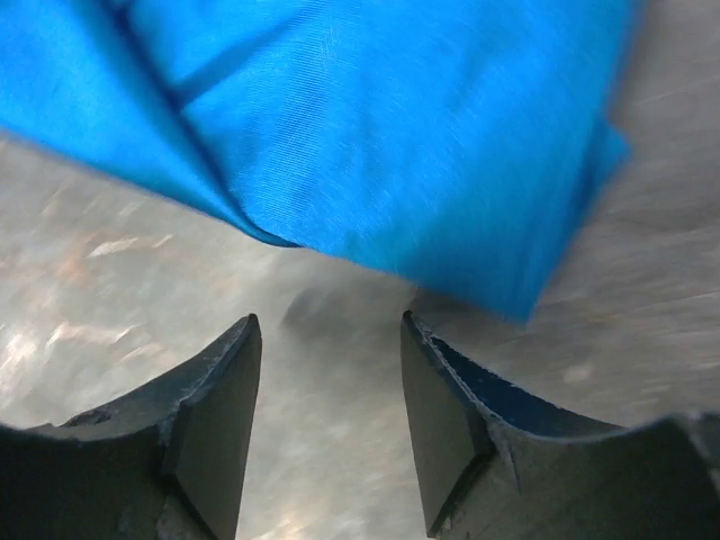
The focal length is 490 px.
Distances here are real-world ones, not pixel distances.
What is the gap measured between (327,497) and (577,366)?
0.318 feet

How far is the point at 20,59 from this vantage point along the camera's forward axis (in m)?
0.155

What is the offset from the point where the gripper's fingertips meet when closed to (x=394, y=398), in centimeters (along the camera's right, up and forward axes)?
(2.1, -2.6, 1.4)

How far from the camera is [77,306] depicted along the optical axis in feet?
0.606

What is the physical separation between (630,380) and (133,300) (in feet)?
0.550

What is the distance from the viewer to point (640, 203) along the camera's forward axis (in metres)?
0.134

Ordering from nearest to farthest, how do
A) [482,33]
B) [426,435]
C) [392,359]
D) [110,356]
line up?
[426,435], [482,33], [392,359], [110,356]

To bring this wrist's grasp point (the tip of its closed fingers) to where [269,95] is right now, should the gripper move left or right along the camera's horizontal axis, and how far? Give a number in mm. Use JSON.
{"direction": "left", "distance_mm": 19}

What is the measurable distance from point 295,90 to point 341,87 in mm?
14

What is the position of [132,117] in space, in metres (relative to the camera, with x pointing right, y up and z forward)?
(-0.073, 0.049, 0.151)

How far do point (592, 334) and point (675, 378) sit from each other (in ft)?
0.082

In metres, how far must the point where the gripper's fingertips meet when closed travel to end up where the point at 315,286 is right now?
0.017

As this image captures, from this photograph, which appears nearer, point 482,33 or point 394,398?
point 482,33

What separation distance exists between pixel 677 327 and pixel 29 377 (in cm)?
23.7

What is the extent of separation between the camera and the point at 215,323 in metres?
0.171

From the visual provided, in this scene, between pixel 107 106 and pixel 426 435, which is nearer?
pixel 426 435

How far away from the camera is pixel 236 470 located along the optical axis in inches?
4.28

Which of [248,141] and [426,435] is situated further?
[248,141]

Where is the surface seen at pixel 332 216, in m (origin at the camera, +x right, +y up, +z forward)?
(-0.009, 0.017, 0.151)

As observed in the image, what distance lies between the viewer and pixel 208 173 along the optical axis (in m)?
0.154

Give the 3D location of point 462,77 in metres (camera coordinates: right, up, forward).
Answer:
(0.029, 0.054, 0.138)

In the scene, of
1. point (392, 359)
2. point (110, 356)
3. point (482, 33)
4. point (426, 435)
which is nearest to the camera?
point (426, 435)

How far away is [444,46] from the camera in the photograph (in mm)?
137

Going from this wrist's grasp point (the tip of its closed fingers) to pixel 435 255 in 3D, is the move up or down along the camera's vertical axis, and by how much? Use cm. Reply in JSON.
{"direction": "up", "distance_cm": 2.1}

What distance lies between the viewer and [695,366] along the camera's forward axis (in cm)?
13.8

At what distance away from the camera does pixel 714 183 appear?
5.08 inches
